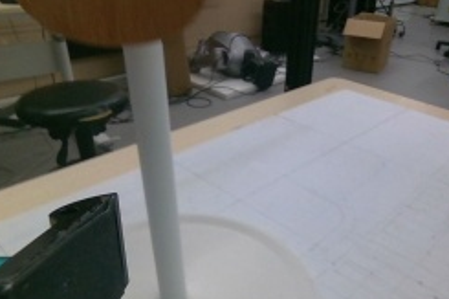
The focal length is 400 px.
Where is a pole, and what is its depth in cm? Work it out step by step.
Position in the image: (158, 169)
Edges: (141, 177), (174, 173)
Size in pixels = √((174 − 141)² + (177 − 173)²) = 33 px
True size ≈ 1.8 cm
Depth = focal length × true size ÷ size in pixels = 400 × 1.8 ÷ 33 = 21.8 cm
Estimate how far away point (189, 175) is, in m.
0.455
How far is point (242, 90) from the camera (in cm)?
253.2
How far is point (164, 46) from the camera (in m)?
2.262
